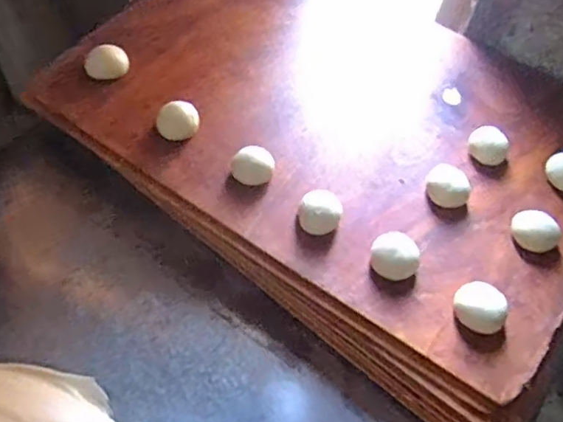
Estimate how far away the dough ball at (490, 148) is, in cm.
61.1
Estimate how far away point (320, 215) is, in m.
0.532
